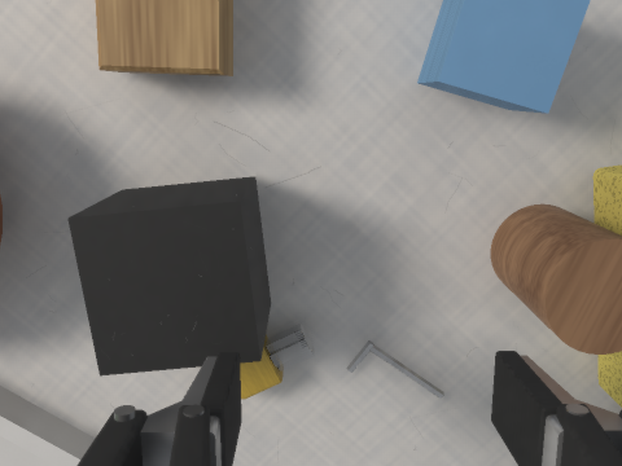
For this image, determine the depth of the hex key at 395,365. Tell me briefly.
=> The depth of the hex key at 395,365 is 0.228 meters.
From the camera, how far is the cylinder at 581,278? Answer in a sentence.
=> The cylinder at 581,278 lies at roughly 0.167 meters from the camera.
I want to know how far the surface at 290,289 is from the camera. Answer in a sentence.
=> The surface at 290,289 appears at a camera distance of 0.223 meters.
Tell me: the plug at 275,360 or the block at 174,275, which is nearer the camera? Answer in a sentence.
=> From the camera's viewpoint, the closer of the plug at 275,360 and the block at 174,275 is the block.
